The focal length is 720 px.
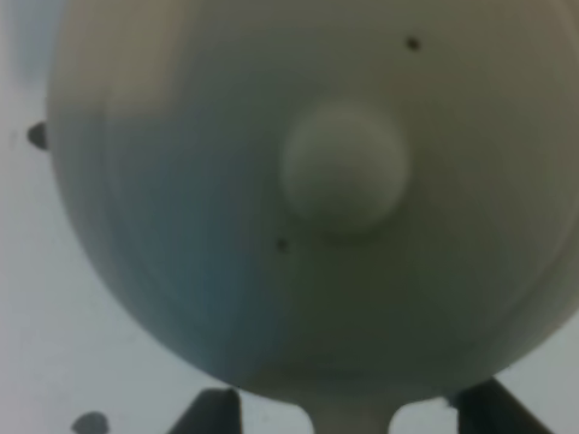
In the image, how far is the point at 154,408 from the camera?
0.575ft

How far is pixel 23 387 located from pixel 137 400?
2.8cm

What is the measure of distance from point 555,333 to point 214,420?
84 millimetres

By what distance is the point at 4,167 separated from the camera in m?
0.163

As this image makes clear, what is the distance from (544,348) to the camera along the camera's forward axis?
15.8cm

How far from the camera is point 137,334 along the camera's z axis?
6.71 inches

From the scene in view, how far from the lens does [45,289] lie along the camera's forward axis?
170 mm

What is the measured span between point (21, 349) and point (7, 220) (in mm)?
32

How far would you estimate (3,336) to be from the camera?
0.576 feet

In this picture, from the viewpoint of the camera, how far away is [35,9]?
152 mm

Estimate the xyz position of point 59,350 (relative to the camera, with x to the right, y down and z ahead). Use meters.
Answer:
(-0.055, 0.032, 0.175)

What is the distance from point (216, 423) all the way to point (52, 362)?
88 millimetres

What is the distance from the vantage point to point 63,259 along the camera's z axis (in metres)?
0.168

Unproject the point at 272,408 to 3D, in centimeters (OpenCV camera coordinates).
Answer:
(-0.4, 4.6, 17.2)

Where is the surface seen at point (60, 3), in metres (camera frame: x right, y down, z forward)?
(-0.046, -0.043, 0.151)

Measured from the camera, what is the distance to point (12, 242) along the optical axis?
0.168m
